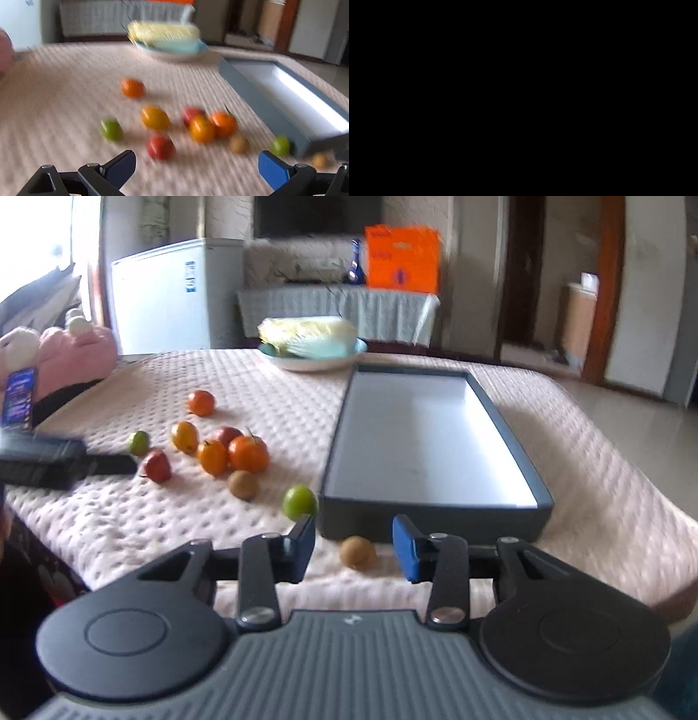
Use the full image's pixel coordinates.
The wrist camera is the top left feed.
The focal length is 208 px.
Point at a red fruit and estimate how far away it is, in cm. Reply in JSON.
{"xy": [160, 147], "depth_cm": 22.6}
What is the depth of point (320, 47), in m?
2.807
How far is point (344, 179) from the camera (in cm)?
7.4
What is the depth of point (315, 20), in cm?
251.8
